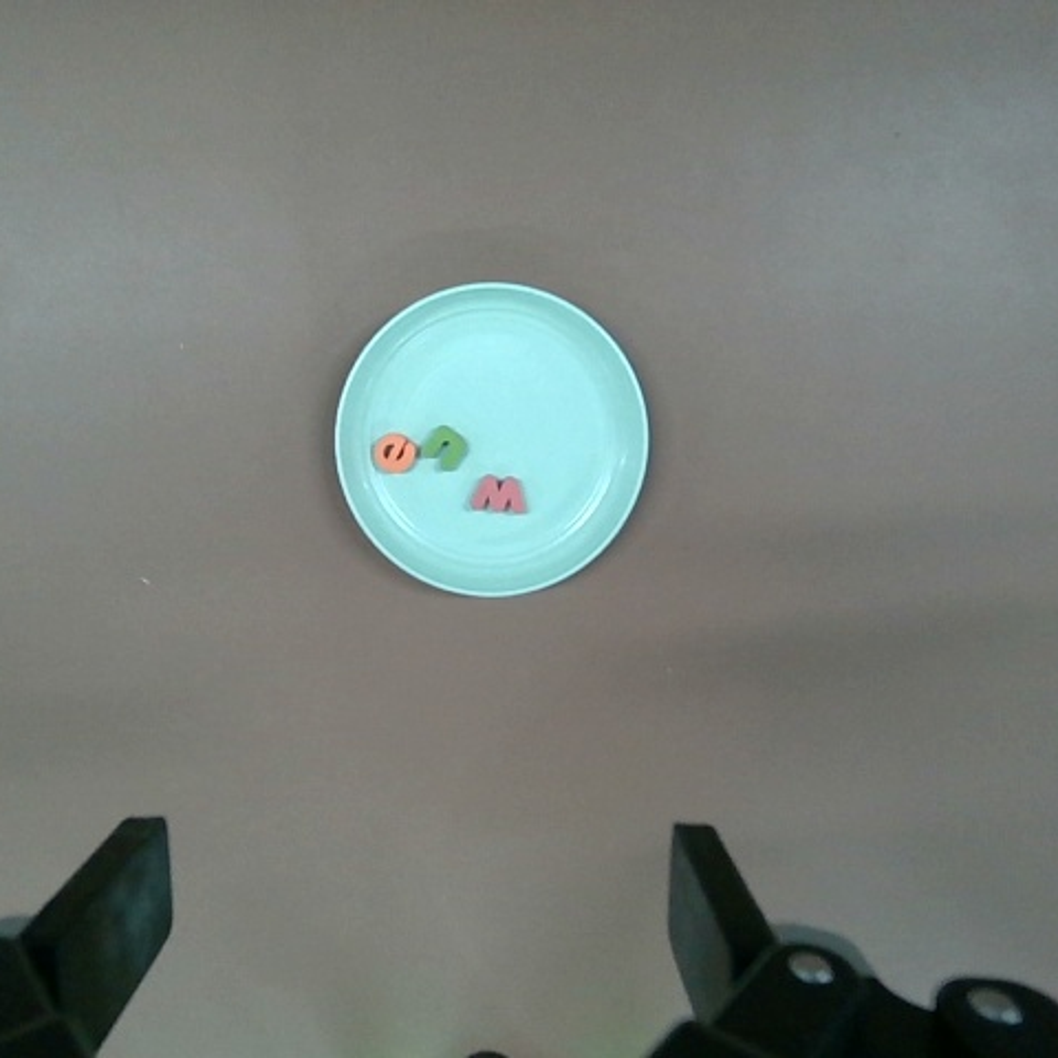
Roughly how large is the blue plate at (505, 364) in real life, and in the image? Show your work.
True size ≈ 19.9 cm
Opposite edges: (491, 283), (491, 596)
Size in the image = 596 − 283 = 313 px
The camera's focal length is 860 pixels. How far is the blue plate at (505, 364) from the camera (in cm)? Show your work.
Depth = focal length × true size / size in the image = 860 × 19.9 / 313 = 54.7 cm
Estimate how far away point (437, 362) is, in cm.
54.8
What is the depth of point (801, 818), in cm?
61.9
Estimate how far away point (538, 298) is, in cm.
52.6
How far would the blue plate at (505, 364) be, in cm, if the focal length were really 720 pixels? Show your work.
Depth = focal length × true size / size in the image = 720 × 19.9 / 313 = 45.8 cm
